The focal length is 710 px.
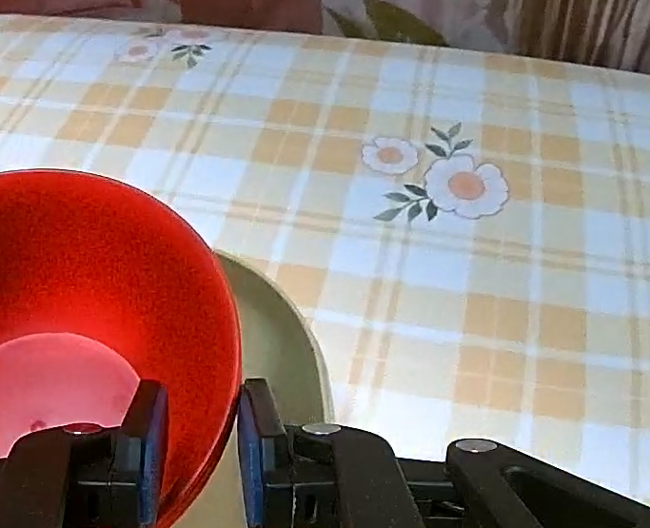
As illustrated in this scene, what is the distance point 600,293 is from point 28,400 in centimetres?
21.7

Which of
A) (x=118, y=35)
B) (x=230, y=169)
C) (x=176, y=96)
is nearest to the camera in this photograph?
(x=230, y=169)

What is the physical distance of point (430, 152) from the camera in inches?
12.90

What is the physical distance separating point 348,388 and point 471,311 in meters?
0.058

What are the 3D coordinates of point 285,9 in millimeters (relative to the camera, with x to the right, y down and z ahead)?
(-25, -180, 480)

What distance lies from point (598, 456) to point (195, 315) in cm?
15.8

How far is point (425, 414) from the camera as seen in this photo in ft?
0.809

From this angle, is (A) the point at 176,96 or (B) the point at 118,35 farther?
(B) the point at 118,35

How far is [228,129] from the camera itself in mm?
341

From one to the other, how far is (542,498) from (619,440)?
17.7cm

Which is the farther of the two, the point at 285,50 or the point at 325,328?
the point at 285,50

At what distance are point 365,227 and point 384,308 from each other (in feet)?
0.138

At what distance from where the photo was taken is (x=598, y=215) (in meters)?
0.300

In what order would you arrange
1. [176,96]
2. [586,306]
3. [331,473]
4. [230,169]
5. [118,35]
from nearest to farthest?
[331,473] → [586,306] → [230,169] → [176,96] → [118,35]

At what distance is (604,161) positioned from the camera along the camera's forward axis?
1.061 feet

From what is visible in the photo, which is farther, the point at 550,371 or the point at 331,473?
the point at 550,371

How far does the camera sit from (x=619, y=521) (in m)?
0.073

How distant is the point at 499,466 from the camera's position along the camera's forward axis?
0.285 feet

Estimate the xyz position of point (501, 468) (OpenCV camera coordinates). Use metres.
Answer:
(0.023, 0.026, 0.087)

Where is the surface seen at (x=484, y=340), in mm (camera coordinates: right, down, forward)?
(61, 29, 264)

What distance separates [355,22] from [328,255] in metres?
0.247

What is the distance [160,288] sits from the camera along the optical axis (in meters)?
0.167

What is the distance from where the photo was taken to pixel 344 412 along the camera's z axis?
248 millimetres
